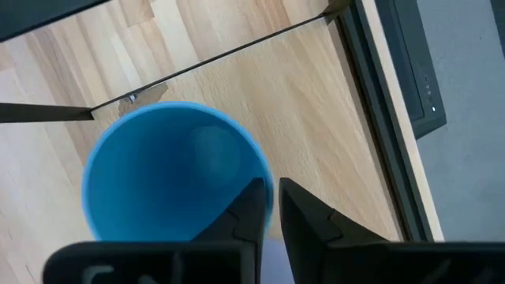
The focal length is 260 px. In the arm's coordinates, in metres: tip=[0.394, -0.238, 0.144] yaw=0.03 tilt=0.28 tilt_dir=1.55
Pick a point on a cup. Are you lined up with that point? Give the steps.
Cup: pixel (173, 177)
Going straight down, the gripper lands at: (262, 157)
Gap right in the image ≈ -0.058 m
Gap up in the image ≈ -0.006 m
Image right, in the arm's axes = (cos(yaw), sin(yaw)) = (cos(0.03), sin(0.03)) = (1.000, 0.030)
Image up, in the arm's axes = (-sin(yaw), cos(yaw)) = (-0.030, 1.000)
Move = gap right × image right + gap up × image up = -0.058 × (1.000, 0.030) + (-0.006) × (-0.030, 1.000) = (-0.058, -0.008) m
New position = tip + move = (0.394, -0.238) + (-0.058, -0.008) = (0.336, -0.246) m
Length of the move = √((-0.058)² + (-0.008)²) = 0.059 m
Lined up (within 0.02 m)? 0.059 ≥ 0.02, so no
